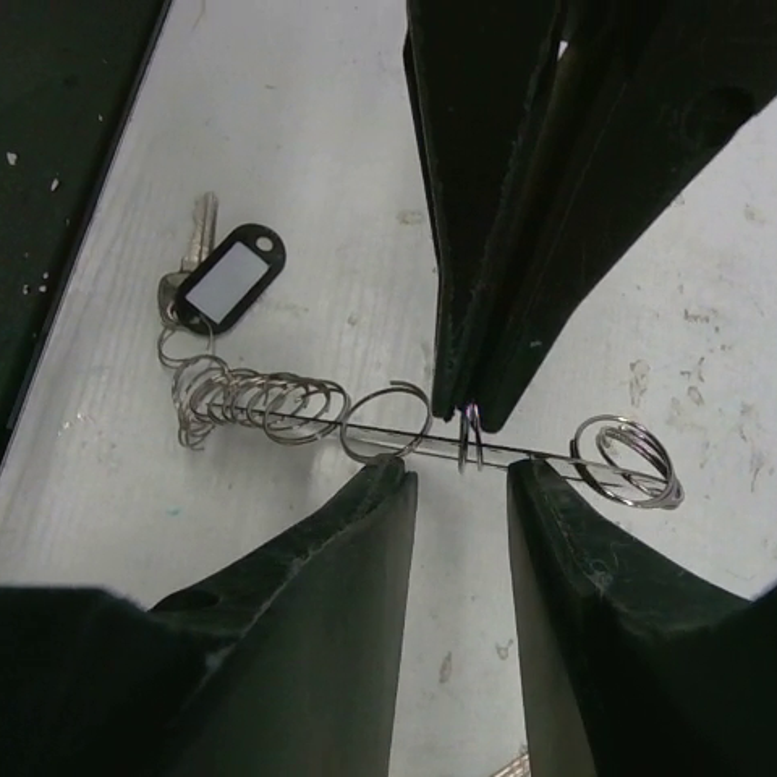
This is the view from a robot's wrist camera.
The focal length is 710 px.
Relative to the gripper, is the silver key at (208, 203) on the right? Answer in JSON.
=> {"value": false}
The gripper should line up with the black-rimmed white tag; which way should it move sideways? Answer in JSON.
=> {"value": "left"}
